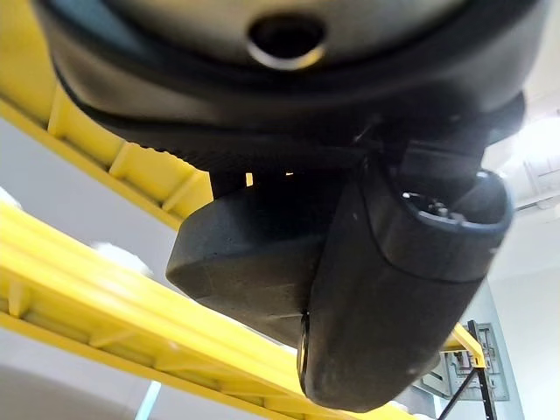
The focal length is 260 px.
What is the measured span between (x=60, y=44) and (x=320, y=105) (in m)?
0.048

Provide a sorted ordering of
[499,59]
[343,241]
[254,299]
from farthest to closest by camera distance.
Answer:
[254,299] > [343,241] > [499,59]

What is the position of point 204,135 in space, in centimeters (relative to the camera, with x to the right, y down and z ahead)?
(-2.0, -2.0, 6.1)

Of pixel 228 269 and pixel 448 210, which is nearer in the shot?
pixel 448 210

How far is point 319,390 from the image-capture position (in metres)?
0.098

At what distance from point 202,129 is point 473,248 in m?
0.065

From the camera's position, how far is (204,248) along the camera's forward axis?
9.1cm

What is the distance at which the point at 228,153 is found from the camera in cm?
6.7

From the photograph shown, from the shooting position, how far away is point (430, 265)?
0.059 meters

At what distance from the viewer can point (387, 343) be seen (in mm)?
75

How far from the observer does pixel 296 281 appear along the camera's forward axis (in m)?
0.090

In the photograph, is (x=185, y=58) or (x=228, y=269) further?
(x=228, y=269)

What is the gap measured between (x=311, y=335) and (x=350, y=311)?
0.082 ft

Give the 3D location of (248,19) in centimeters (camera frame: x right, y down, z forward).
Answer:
(-0.7, -3.2, 4.2)

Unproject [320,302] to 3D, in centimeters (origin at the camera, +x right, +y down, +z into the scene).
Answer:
(0.9, 2.5, 8.2)

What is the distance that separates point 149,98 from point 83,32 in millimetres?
14

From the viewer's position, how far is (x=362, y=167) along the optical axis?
63 millimetres

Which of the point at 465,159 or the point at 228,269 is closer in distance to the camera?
the point at 465,159

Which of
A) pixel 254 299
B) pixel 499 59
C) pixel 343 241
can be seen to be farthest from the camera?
pixel 254 299

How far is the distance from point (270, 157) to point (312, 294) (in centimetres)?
4.7

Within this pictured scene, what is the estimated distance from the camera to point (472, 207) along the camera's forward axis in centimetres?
6.1

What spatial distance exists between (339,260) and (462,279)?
2.9 cm

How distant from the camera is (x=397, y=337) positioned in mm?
73
